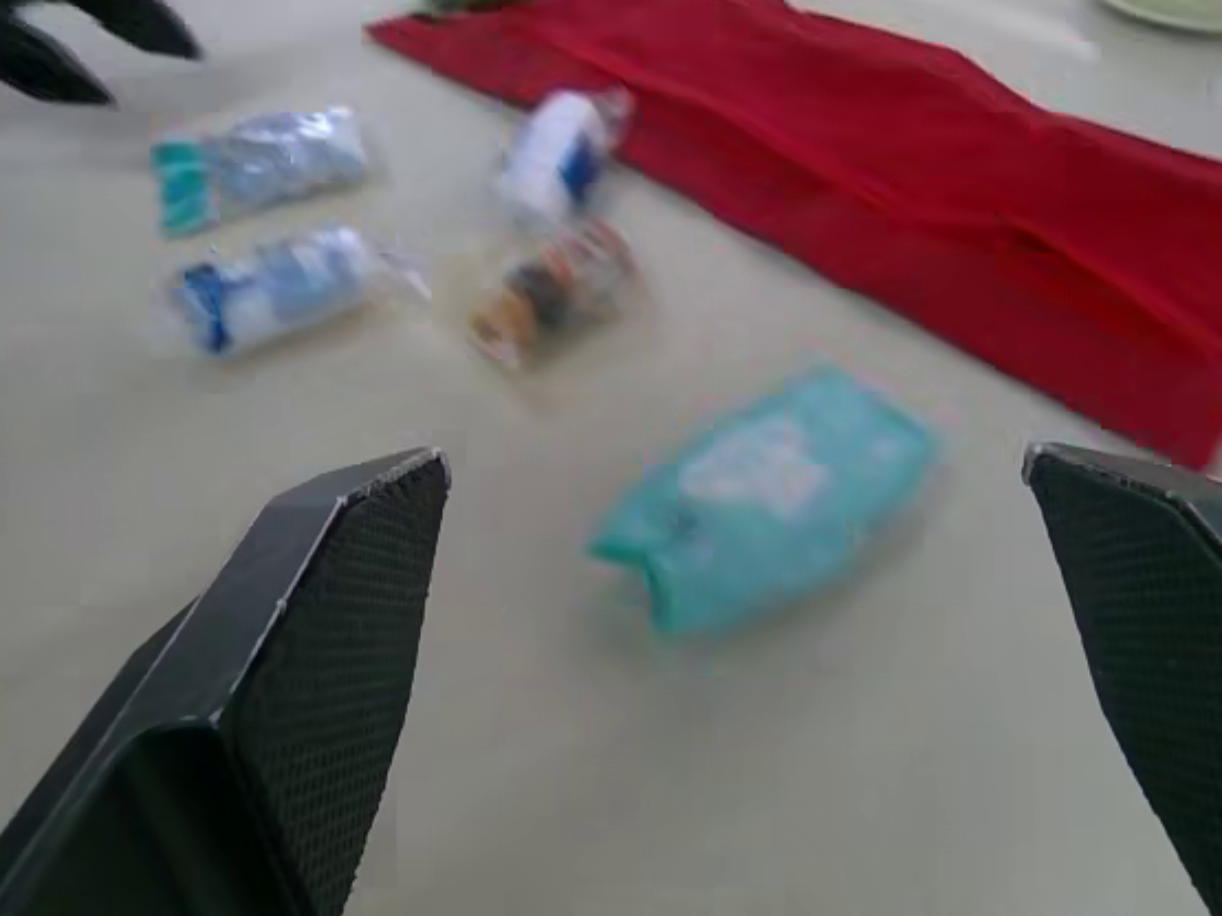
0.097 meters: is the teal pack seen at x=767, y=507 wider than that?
nope
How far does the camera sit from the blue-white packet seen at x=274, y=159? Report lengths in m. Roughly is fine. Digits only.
0.40
